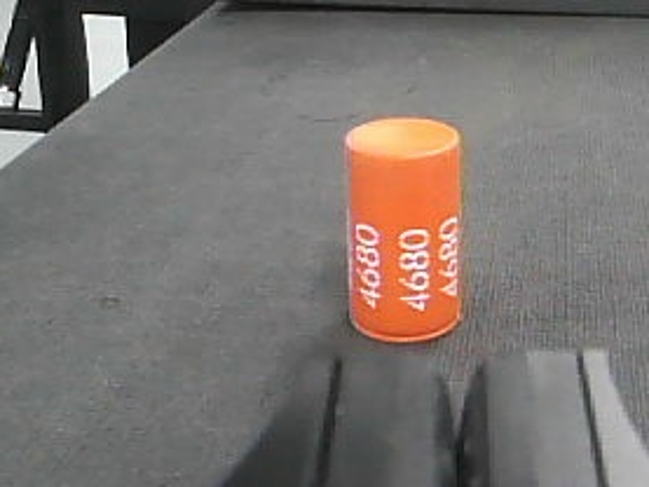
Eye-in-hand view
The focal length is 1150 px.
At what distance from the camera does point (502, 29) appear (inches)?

34.9 inches

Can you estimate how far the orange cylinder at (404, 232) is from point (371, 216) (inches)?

0.6 inches

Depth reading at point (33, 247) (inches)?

22.4 inches

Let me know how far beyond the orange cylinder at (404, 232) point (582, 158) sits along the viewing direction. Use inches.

7.6 inches

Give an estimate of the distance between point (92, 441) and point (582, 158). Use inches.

13.0 inches

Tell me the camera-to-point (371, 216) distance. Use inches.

17.4 inches

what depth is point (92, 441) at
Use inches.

16.5 inches

